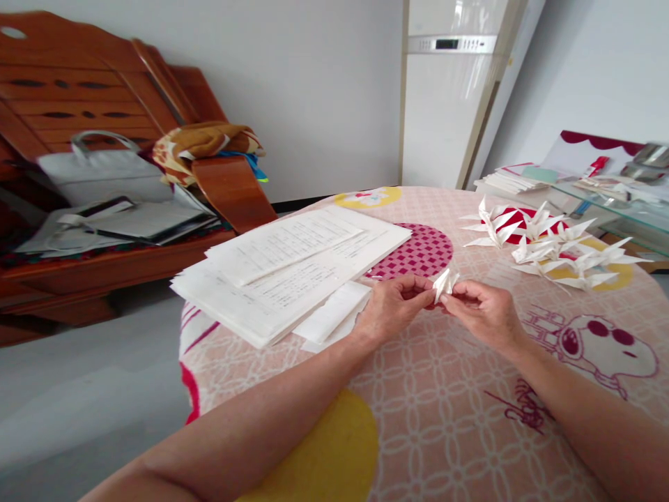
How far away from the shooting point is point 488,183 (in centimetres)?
83.8

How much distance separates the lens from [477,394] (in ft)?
0.685

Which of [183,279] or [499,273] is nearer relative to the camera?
[499,273]

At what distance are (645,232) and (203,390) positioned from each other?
1.561 metres

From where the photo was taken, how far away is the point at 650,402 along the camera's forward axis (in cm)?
14.1

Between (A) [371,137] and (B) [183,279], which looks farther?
(A) [371,137]

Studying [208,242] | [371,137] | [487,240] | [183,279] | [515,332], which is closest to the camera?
[515,332]

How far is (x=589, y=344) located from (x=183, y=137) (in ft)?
4.060

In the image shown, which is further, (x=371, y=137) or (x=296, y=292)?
(x=371, y=137)

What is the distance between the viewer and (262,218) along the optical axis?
0.871 meters

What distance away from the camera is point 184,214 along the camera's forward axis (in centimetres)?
96.6

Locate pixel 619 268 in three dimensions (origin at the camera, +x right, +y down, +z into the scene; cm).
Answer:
(55.9, 4.5, 28.0)

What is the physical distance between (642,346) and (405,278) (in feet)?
1.226

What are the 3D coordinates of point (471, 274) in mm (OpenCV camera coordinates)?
(249, 59, 352)

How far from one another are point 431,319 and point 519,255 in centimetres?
25.8

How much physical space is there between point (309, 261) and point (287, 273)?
46 mm

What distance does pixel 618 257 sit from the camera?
0.871 feet

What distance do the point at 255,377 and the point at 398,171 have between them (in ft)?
4.848

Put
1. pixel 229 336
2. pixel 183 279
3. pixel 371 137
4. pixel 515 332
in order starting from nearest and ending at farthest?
pixel 515 332 → pixel 229 336 → pixel 183 279 → pixel 371 137

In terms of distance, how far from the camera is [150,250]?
0.935 m

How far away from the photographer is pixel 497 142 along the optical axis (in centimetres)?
107.7

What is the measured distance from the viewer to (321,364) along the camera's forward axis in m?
0.240

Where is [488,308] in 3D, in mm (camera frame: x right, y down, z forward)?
(167, 86, 202)
